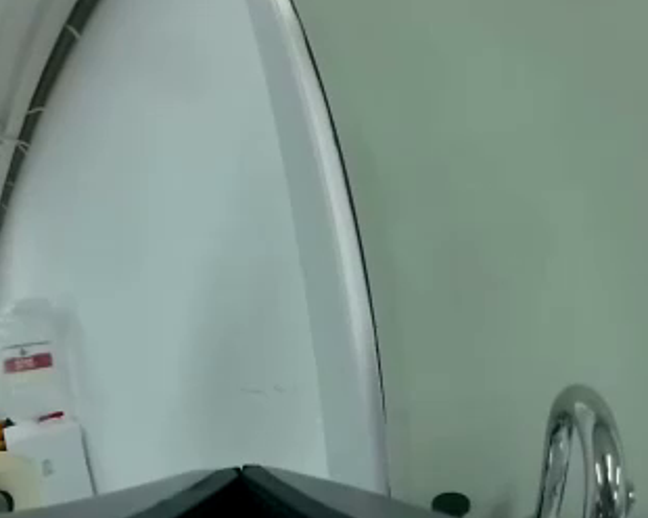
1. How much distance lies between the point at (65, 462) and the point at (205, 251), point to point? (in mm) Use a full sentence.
The distance separating the point at (65, 462) and the point at (205, 251) is roughly 1162 mm.
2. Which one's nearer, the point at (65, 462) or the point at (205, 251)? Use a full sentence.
In the comparison between the point at (65, 462) and the point at (205, 251), the closer to the camera is the point at (205, 251).
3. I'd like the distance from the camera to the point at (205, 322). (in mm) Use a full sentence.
Relative to the camera, the point at (205, 322) sits at a depth of 559 mm.
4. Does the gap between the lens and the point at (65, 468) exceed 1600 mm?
no
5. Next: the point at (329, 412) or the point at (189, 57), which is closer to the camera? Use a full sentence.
Comparing the point at (329, 412) with the point at (189, 57), the nearer to the camera is the point at (329, 412).
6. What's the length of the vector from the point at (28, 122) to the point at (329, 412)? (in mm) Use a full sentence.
distance from the point at (28, 122) to the point at (329, 412) is roughly 3100 mm
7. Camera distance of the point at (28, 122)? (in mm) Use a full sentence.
The depth of the point at (28, 122) is 1840 mm.
